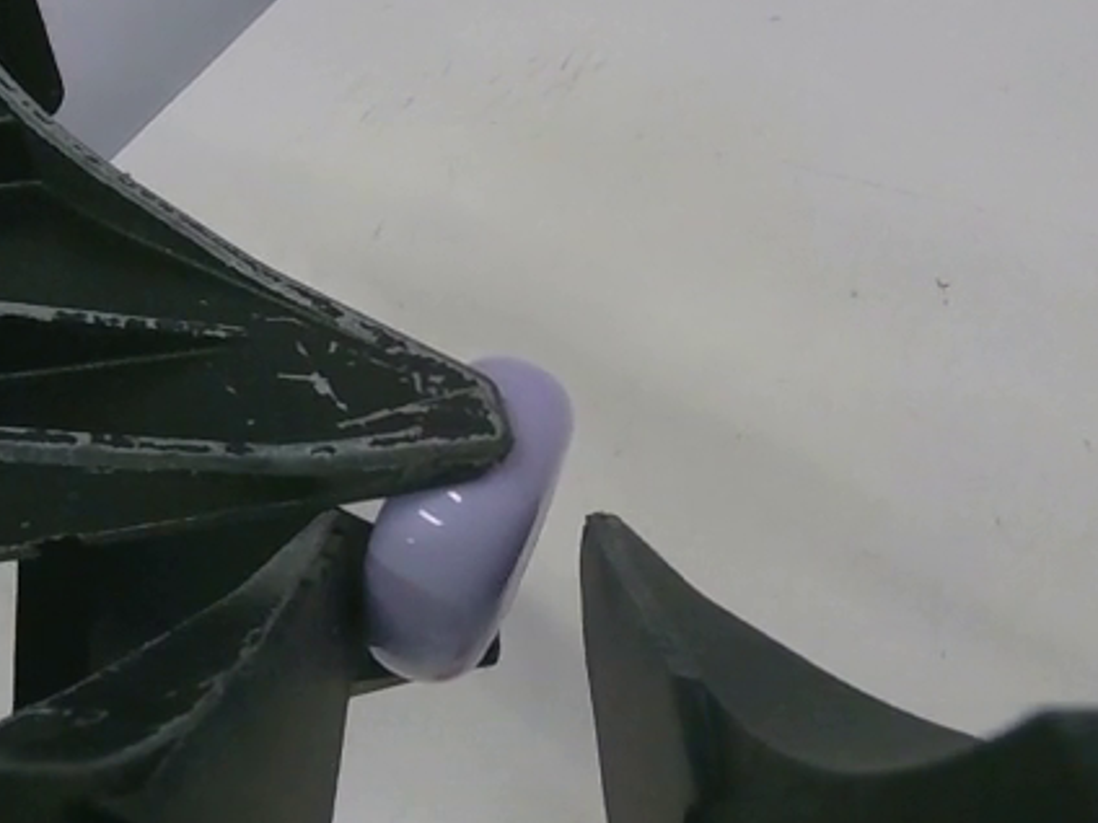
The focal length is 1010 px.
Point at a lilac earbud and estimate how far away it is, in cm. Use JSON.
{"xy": [451, 552], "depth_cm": 12.7}
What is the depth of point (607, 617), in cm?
11.6
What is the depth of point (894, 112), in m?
0.389
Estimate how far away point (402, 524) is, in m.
0.128
